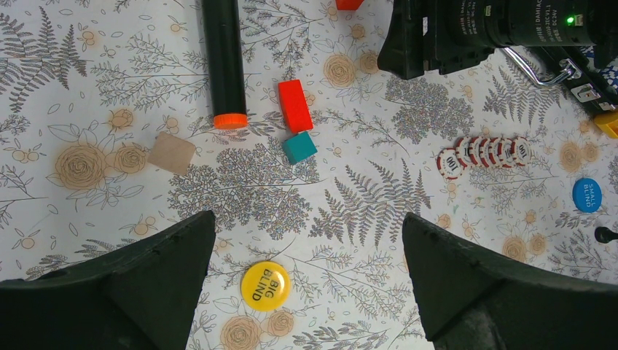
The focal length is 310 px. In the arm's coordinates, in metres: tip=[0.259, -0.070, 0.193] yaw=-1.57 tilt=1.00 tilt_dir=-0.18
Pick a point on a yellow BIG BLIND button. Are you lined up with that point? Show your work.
Yellow BIG BLIND button: at (264, 287)
Where the gripper would land if it went straight down: (259, 214)
Offset right in the image ≈ 0.007 m
Offset up in the image ≈ -0.074 m
Image right, in the arm's axes = (cos(yaw), sin(yaw)) = (cos(-1.57), sin(-1.57)) = (0.001, -1.000)
Image up, in the arm's axes = (-sin(yaw), cos(yaw)) = (1.000, 0.001)
Move = offset right · image right + offset up · image up = 0.007 · (0.001, -1.000) + (-0.074) · (1.000, 0.001) = (-0.074, -0.007) m
New position = tip + move = (0.259, -0.070) + (-0.074, -0.007) = (0.185, -0.077) m
Distance to move = √((-0.074)² + (-0.007)²) = 0.074 m
Lined up (within 0.02 m)? 0.074 ≥ 0.02, so no
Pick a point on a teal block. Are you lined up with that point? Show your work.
Teal block: at (299, 147)
Where the gripper would land if it went straight down: (259, 214)
Offset right in the image ≈ 0.036 m
Offset up in the image ≈ 0.067 m
Image right, in the arm's axes = (cos(yaw), sin(yaw)) = (cos(-1.57), sin(-1.57)) = (0.001, -1.000)
Image up, in the arm's axes = (-sin(yaw), cos(yaw)) = (1.000, 0.001)
Move = offset right · image right + offset up · image up = 0.036 · (0.001, -1.000) + 0.067 · (1.000, 0.001) = (0.067, -0.036) m
New position = tip + move = (0.259, -0.070) + (0.067, -0.036) = (0.326, -0.106) m
Distance to move = √(0.067² + (-0.036)²) = 0.076 m
Lined up (within 0.02 m)? 0.076 ≥ 0.02, so no
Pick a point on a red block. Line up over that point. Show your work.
Red block: at (294, 109)
Where the gripper would land if it went straight down: (259, 214)
Offset right in the image ≈ 0.033 m
Offset up in the image ≈ 0.108 m
Image right, in the arm's axes = (cos(yaw), sin(yaw)) = (cos(-1.57), sin(-1.57)) = (0.001, -1.000)
Image up, in the arm's axes = (-sin(yaw), cos(yaw)) = (1.000, 0.001)
Move = offset right · image right + offset up · image up = 0.033 · (0.001, -1.000) + 0.108 · (1.000, 0.001) = (0.108, -0.033) m
New position = tip + move = (0.259, -0.070) + (0.108, -0.033) = (0.367, -0.103) m
Distance to move = √(0.108² + (-0.033)²) = 0.113 m
Lined up already (within 0.02 m)? 0.113 ≥ 0.02, so no
